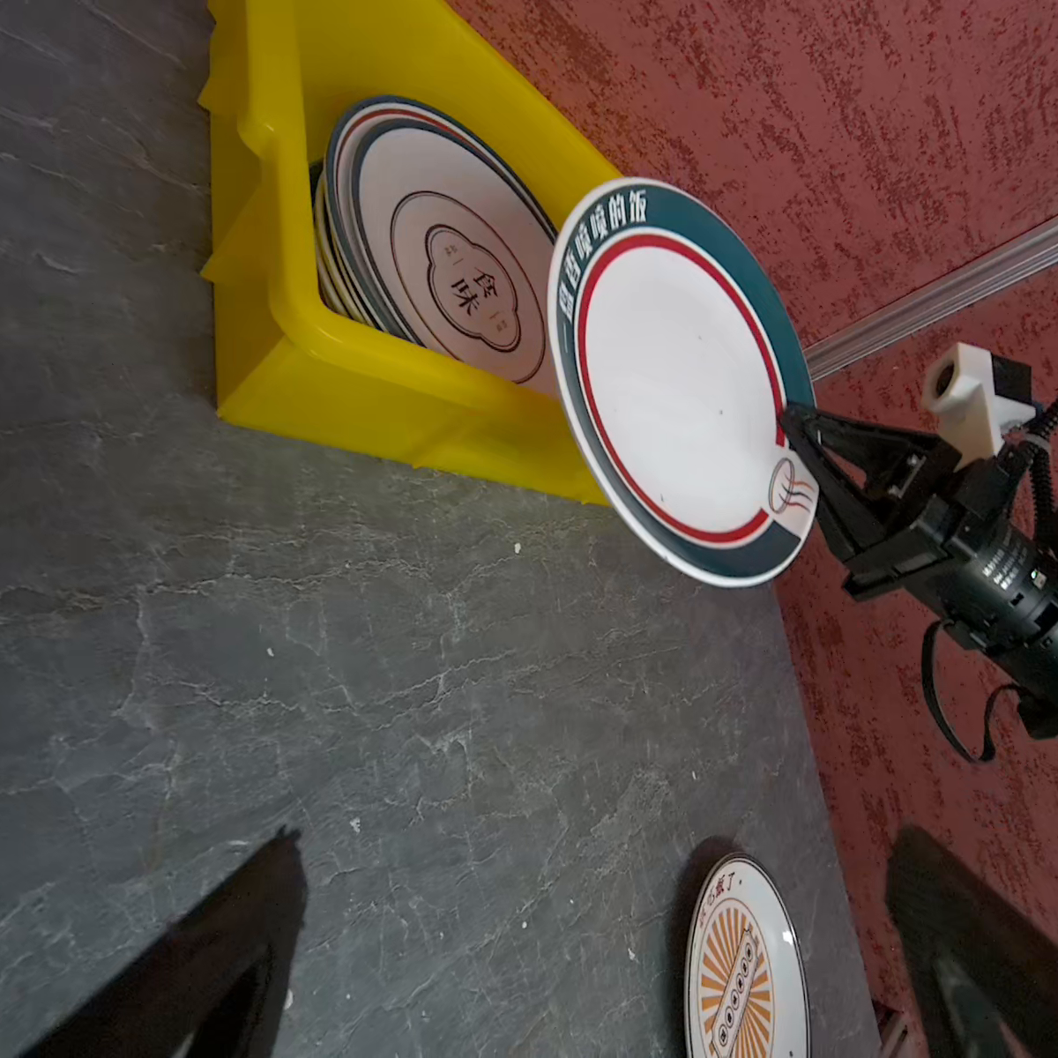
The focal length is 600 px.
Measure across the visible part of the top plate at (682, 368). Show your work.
True size ≈ 18.0 cm
Opposite edges: (602, 185), (767, 579)
Size in pixels = √((767 - 602)² + (579 - 185)²) = 427 px
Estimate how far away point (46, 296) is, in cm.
23.1
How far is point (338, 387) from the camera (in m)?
0.25
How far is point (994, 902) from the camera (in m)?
0.08
